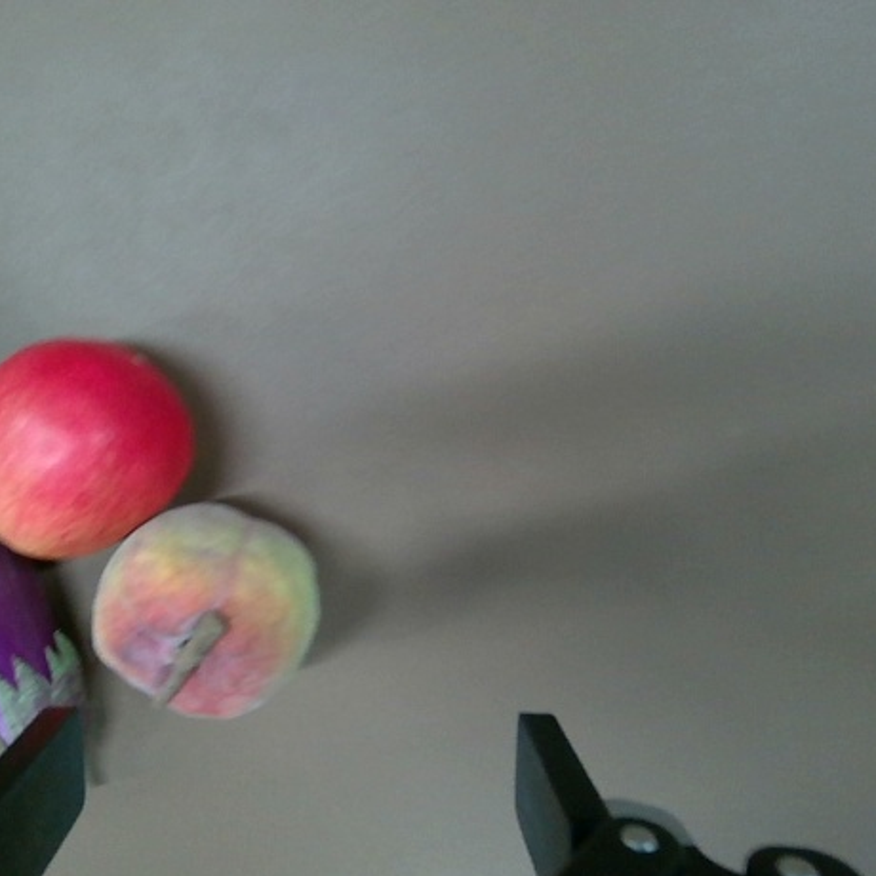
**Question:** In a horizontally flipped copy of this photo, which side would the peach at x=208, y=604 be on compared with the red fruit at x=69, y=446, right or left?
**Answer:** Left.

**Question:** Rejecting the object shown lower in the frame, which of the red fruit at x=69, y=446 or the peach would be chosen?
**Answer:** The red fruit.

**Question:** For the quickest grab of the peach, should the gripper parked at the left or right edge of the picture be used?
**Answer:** Left.

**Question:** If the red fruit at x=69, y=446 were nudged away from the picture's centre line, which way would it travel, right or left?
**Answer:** Left.

